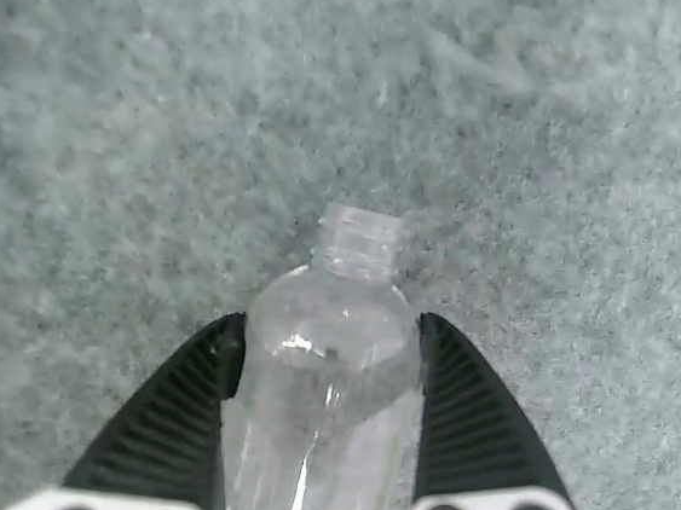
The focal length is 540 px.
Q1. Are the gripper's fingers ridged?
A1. Yes, the gripper's fingers have ridges along them.

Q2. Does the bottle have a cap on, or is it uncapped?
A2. It looks uncapped.

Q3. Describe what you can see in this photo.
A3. A clear, see-through bottle sits between two dark gripper fingers at the bottom of the view. Behind it is a mottled grey surface that looks like carpet, with nothing else on it.

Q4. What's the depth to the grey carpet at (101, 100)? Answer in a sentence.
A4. Along the camera's viewing axis, the grey carpet at (101, 100) is 12.2 centimetres out.

